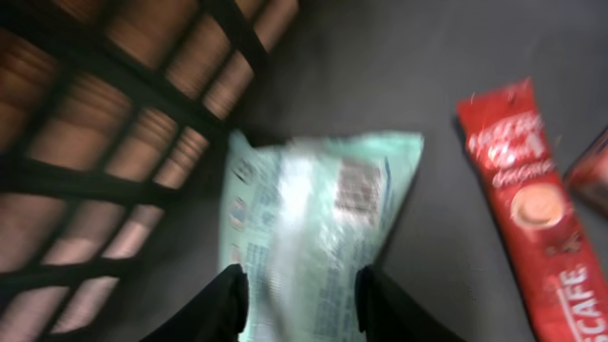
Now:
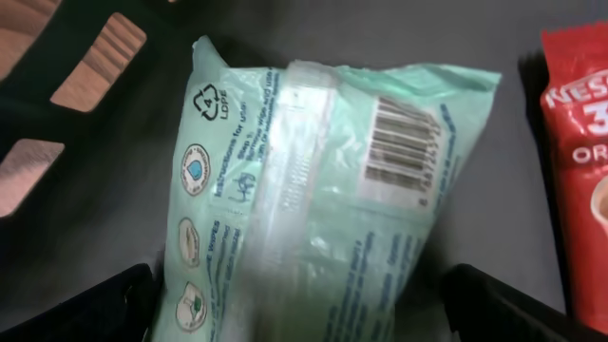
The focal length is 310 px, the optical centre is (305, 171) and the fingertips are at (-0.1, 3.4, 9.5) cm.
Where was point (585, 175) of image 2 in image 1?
[502, 194]
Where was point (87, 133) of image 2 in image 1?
[173, 200]
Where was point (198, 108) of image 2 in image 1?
[236, 175]
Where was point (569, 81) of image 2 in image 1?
[480, 132]
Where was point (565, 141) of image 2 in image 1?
[486, 172]
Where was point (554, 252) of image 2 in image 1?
[501, 252]
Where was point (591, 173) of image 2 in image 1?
[505, 192]
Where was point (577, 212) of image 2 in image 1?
[503, 220]
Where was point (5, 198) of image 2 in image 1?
[130, 245]
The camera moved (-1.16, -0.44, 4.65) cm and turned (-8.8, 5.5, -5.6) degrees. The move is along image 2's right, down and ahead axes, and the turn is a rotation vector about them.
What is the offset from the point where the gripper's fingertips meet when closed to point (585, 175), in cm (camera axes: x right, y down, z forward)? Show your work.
Match in image 1: (502, 194)
Lens distortion: small
Without the rotation = (502, 194) rotated by (8.8, -5.5, 5.6) degrees = (461, 163)
Shift in x = 461 − 585 = -124 px
Pixels from centre = 461 − 305 = 156 px
Depth = (focal length × move right − pixels from centre × move ahead) / shift = (310 × (-1.16) − 156 × 4.65) / (-124) = (-359.6 − 725.4) / (-124) = -1085 / (-124) = 8.8 cm
Right of the camera = (x − centre x) × depth / focal length = (585 − 305) × 8.8 / 310 = 7.9 cm
Down from the camera = (y − centre y) × depth / focal length = (175 − 171) × 8.8 / 310 = 0.1 cm
Offset = (right, down, depth) − fingertips = (7.9, 0.1, 8.8) − (-0.1, 3.4, 9.5) = (8.0, -3.3, -0.7) cm
Between the fingers? no
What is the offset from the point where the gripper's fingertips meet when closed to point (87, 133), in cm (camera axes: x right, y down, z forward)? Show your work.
Match in image 1: (173, 200)
Lens distortion: small
Without the rotation = (173, 200) rotated by (8.8, -5.5, 5.6) degrees = (136, 137)
Shift in x = 136 − 87 = 49 px
Pixels from centre = 136 − 305 = -169 px
Depth = (focal length × move right − pixels from centre × move ahead) / shift = (310 × (-1.16) − (-169) × 4.65) / 49 = (-359.6 − (-785.85)) / 49 = 426.25 / 49 = 8.7 cm
Right of the camera = (x − centre x) × depth / focal length = (87 − 305) × 8.7 / 310 = -6.1 cm
Down from the camera = (y − centre y) × depth / focal length = (133 − 171) × 8.7 / 310 = -1.1 cm
Offset = (right, down, depth) − fingertips = (-6.1, -1.1, 8.7) − (-0.1, 3.4, 9.5) = (-6.0, -4.5, -0.8) cm
Between the fingers? no
